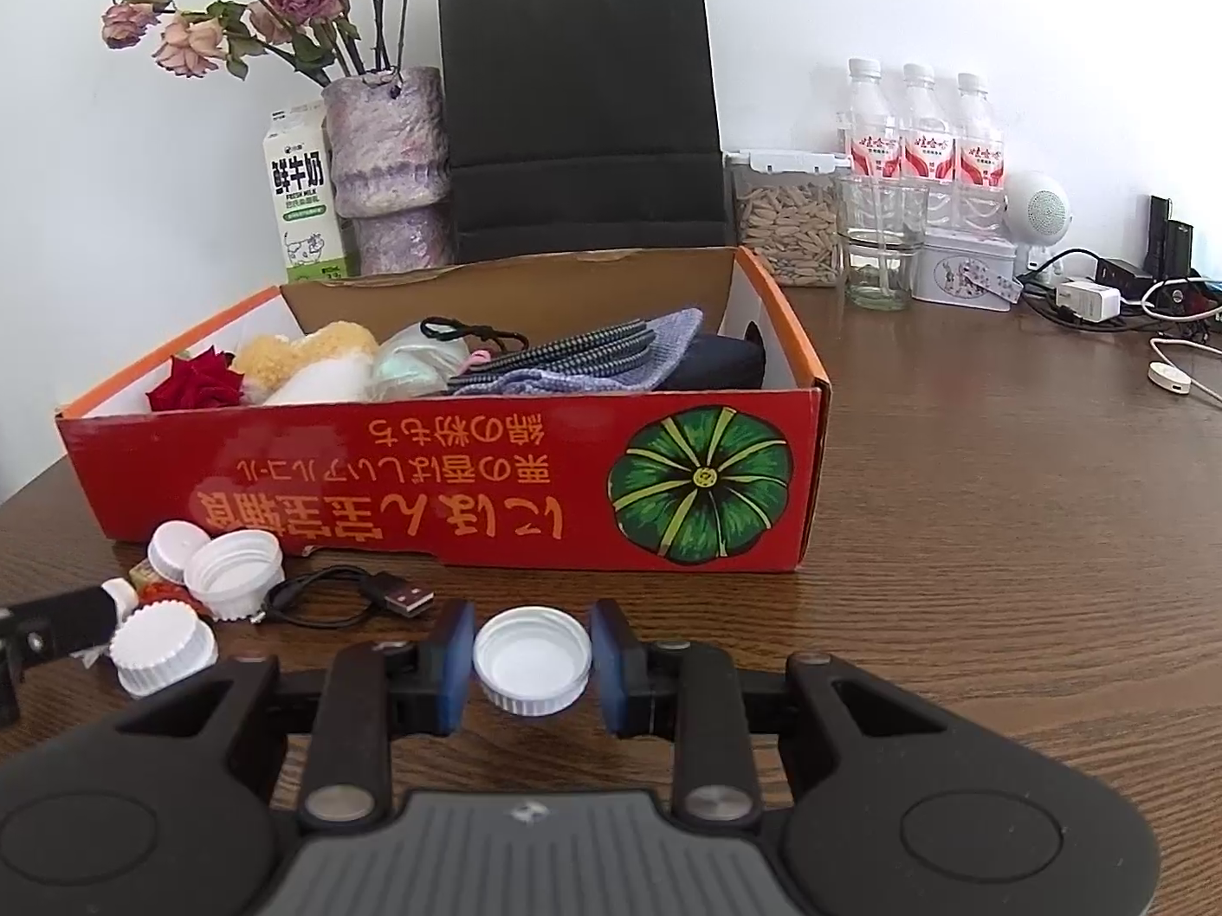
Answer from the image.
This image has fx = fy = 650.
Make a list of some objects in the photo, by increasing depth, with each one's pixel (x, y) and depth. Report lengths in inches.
red cardboard box: [726, 481]; 7.7 in
black USB cable: [383, 591]; 8.6 in
blue folded cloth: [673, 333]; 10.8 in
red fabric rose: [205, 380]; 12.0 in
yellow plush toy: [266, 364]; 13.2 in
clear drinking glass: [882, 222]; 18.6 in
clear plastic bottle: [980, 170]; 18.7 in
clear plastic bottle: [928, 135]; 19.0 in
clear plastic bottle: [872, 132]; 19.6 in
clear plastic food container: [786, 203]; 20.0 in
milk carton: [312, 235]; 25.7 in

